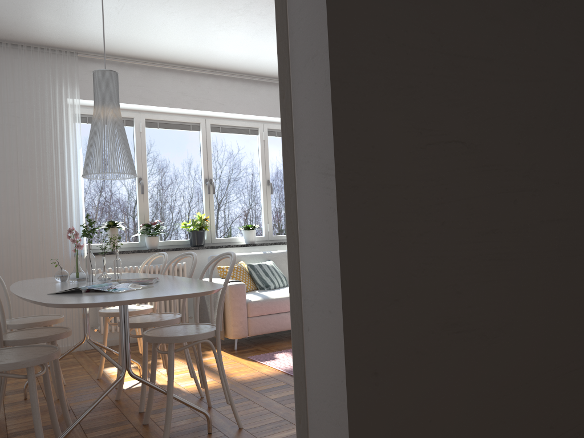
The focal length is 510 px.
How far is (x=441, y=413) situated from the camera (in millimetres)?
772

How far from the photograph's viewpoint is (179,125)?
5.74 metres

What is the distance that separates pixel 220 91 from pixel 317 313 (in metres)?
5.36

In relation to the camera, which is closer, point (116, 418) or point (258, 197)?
point (116, 418)

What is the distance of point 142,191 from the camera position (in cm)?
538

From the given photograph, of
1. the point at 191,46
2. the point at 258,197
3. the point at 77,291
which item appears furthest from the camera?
the point at 258,197

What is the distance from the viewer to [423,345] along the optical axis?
760 mm

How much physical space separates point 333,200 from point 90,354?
4572mm

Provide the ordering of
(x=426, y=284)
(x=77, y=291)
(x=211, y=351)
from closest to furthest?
1. (x=426, y=284)
2. (x=77, y=291)
3. (x=211, y=351)

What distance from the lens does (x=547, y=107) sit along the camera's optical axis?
95cm

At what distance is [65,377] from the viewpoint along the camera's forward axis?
3.86 meters

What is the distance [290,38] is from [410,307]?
1.46 ft

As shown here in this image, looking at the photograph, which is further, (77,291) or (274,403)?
(274,403)

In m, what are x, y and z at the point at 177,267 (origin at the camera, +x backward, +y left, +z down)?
(-5.22, 1.18, 0.41)

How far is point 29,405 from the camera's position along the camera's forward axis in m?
3.21

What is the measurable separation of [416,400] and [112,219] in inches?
198

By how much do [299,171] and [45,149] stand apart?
465cm

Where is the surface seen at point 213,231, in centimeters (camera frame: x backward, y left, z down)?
(-587, 91, 5)

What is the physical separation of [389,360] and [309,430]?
167 mm

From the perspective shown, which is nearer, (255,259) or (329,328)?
(329,328)

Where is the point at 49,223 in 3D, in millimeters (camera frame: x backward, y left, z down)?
(-4735, 2267, -37)

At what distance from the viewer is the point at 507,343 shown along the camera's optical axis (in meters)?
0.86

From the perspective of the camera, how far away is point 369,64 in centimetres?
73
